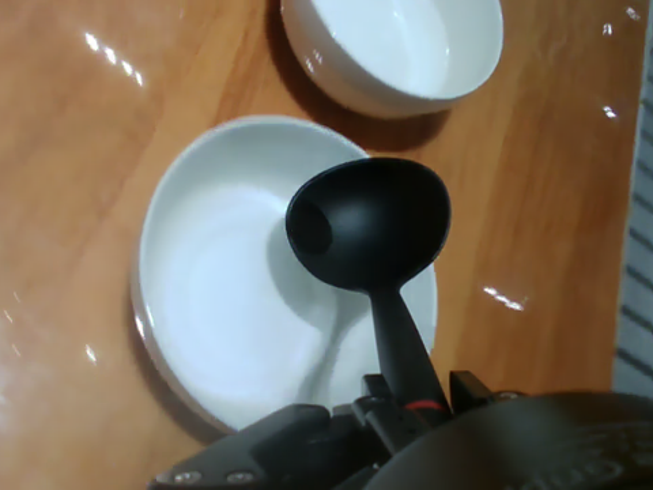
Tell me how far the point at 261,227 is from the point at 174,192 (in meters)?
0.08

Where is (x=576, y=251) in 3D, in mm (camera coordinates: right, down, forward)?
(235, 6, 586)

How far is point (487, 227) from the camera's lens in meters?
0.54

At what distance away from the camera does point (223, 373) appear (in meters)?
0.37

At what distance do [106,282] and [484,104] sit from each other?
0.39 meters

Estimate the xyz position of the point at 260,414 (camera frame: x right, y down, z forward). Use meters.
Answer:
(-0.040, 0.102, 0.370)

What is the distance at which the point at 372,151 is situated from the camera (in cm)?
50.2

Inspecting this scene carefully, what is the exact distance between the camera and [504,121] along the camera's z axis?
59.3 centimetres

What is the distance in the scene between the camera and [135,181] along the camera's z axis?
0.40 meters

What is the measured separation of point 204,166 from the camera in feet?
1.18

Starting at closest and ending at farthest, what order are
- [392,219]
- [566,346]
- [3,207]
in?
[392,219] < [3,207] < [566,346]

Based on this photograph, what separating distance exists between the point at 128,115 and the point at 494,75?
36.3 cm

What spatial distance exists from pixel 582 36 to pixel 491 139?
226mm

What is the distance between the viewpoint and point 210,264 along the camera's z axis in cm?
39.2

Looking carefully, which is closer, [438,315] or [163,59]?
[163,59]

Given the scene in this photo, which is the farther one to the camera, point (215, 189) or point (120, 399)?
point (215, 189)

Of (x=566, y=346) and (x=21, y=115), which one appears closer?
(x=21, y=115)

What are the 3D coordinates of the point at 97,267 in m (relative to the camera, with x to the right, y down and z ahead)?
(-0.139, 0.014, 0.372)

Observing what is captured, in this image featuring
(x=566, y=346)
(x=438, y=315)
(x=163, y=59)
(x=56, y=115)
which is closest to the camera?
(x=56, y=115)

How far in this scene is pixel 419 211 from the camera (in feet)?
1.04

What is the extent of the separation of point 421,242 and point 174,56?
0.24 metres

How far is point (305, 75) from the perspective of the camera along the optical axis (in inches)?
19.32

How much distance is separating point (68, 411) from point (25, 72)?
8.26 inches
